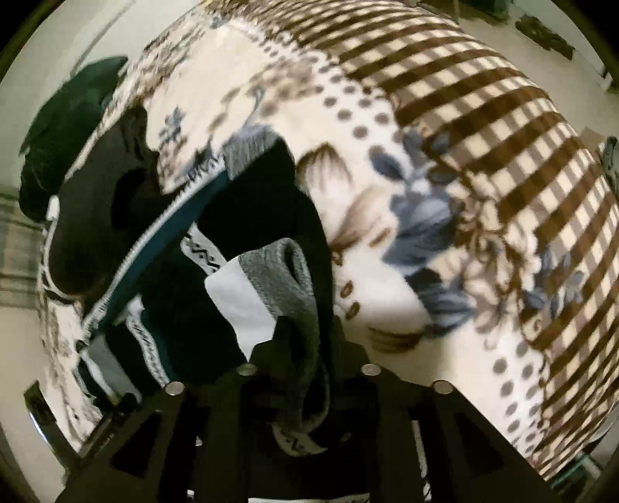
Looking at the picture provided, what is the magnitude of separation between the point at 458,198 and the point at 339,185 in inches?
3.09

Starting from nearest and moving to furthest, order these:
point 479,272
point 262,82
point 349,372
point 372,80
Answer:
point 349,372 → point 479,272 → point 372,80 → point 262,82

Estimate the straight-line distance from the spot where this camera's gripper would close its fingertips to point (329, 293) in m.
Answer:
0.022

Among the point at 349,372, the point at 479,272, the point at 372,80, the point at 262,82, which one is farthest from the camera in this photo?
the point at 262,82

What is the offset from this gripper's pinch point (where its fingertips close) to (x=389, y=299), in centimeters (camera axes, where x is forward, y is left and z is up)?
(0.8, -4.8, 1.4)

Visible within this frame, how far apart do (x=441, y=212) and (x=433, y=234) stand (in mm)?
15

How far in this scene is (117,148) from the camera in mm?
191

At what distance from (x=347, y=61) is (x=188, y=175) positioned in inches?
7.37

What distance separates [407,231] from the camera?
135 mm

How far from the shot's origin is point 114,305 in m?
0.230

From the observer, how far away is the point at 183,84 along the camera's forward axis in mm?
260

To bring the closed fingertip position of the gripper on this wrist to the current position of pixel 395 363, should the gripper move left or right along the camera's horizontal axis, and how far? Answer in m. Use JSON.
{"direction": "right", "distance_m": 0.053}

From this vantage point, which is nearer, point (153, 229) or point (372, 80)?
point (372, 80)

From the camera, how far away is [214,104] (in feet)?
0.690

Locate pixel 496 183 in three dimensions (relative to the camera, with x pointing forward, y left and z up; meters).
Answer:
(0.114, -0.125, 0.052)

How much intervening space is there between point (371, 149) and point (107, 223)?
27.1cm

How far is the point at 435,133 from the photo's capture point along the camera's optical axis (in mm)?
129

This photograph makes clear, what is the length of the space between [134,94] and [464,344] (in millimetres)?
779

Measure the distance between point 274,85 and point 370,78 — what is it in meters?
0.091

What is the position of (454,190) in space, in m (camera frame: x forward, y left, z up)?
(0.125, -0.093, 0.045)

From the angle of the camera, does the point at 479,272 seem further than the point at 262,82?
No

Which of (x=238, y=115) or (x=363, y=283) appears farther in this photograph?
(x=238, y=115)

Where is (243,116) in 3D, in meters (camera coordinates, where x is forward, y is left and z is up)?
(0.188, 0.060, 0.136)

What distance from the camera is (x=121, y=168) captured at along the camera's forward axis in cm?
17.8

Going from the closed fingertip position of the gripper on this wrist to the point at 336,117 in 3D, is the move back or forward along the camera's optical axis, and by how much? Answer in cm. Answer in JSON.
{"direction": "forward", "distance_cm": 2.6}

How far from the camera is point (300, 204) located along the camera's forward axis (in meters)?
0.145

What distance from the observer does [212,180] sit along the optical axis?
0.530 feet
